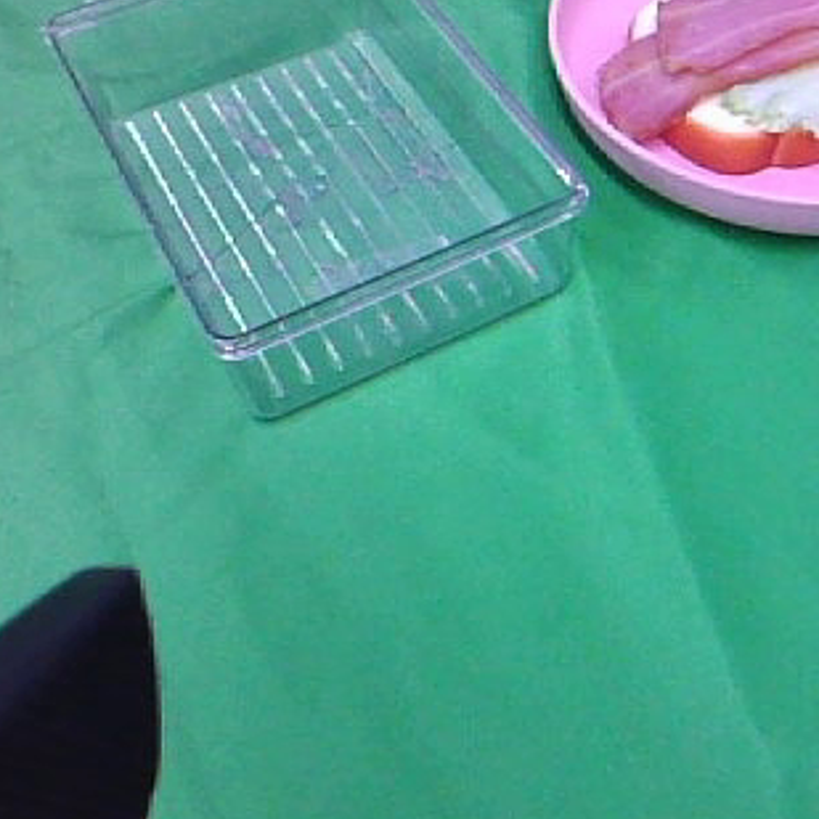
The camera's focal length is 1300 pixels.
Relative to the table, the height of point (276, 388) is 15 mm.
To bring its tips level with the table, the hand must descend 243 mm.
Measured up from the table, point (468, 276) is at 30 mm.
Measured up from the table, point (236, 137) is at 0 mm.
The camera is 356 mm above the table.
